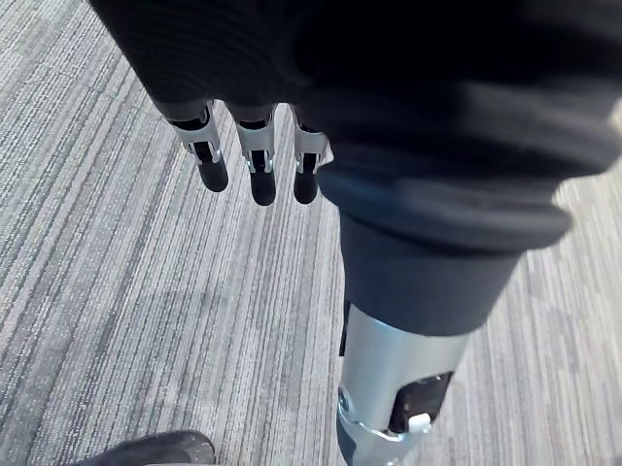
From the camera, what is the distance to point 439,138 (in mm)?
54

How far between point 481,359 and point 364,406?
53.6 cm

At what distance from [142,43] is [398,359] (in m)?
0.103

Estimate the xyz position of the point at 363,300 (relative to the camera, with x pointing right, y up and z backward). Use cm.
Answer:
(1.2, -1.6, -8.0)

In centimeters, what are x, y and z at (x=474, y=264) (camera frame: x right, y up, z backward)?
(3.4, -0.5, -6.4)

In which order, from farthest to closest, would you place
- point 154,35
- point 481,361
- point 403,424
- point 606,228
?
point 606,228, point 481,361, point 403,424, point 154,35

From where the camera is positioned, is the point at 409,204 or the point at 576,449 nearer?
the point at 409,204

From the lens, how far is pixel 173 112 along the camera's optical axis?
89mm

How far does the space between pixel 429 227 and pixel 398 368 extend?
0.173ft

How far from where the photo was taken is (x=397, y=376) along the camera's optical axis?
0.094 m

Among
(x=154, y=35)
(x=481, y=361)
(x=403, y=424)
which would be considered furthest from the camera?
(x=481, y=361)

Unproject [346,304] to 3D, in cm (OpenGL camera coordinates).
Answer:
(0.9, -2.0, -9.1)

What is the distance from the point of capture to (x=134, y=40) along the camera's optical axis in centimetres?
6.3

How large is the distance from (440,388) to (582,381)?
876 mm

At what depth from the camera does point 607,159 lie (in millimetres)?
61

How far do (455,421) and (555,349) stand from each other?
0.386 m

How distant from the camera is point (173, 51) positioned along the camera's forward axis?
0.064 m

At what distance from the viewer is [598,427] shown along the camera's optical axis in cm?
67.2

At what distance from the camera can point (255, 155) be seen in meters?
0.150

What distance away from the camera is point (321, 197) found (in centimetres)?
46.7

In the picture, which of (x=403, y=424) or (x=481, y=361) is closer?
(x=403, y=424)
